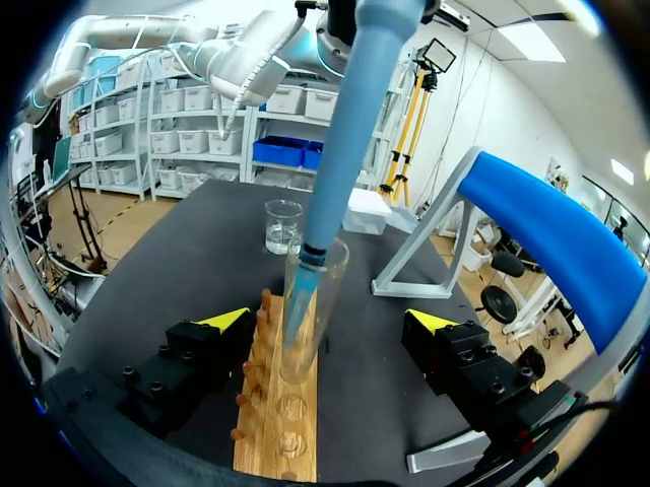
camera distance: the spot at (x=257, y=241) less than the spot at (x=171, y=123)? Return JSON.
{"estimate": true}

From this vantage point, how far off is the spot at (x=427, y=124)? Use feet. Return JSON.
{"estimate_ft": 6.4}

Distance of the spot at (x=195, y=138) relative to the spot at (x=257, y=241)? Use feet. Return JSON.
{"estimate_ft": 5.9}

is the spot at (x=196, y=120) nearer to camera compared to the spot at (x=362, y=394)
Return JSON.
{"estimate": false}

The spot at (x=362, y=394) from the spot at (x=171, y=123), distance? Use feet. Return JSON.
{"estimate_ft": 9.4}

